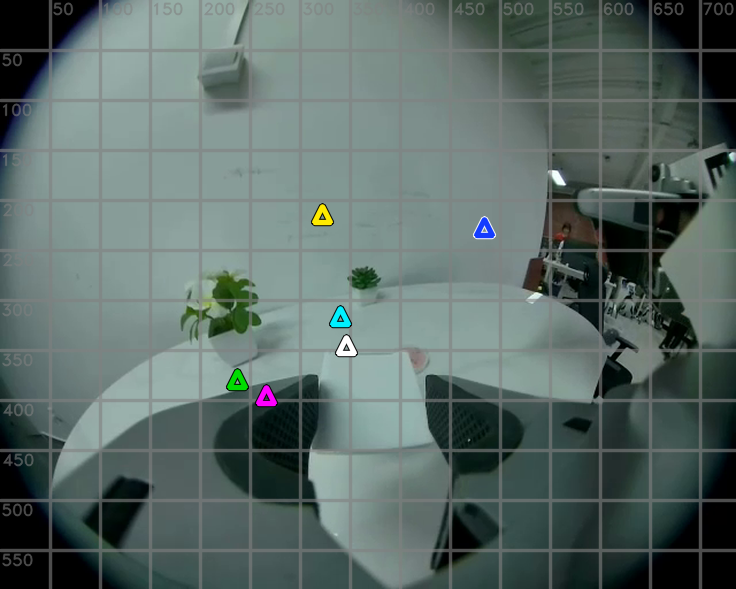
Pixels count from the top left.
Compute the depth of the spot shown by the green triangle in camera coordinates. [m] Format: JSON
{"answer_m": 0.210}
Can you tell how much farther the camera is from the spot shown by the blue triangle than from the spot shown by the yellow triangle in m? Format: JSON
{"answer_m": 0.285}
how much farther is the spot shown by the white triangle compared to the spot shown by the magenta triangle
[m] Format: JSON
{"answer_m": 0.227}
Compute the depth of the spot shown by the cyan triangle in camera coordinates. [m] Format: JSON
{"answer_m": 0.367}
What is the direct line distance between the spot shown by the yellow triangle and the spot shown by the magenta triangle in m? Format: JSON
{"answer_m": 0.393}
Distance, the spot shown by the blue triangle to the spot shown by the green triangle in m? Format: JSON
{"answer_m": 0.938}
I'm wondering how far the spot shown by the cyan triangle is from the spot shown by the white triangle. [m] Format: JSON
{"answer_m": 0.092}
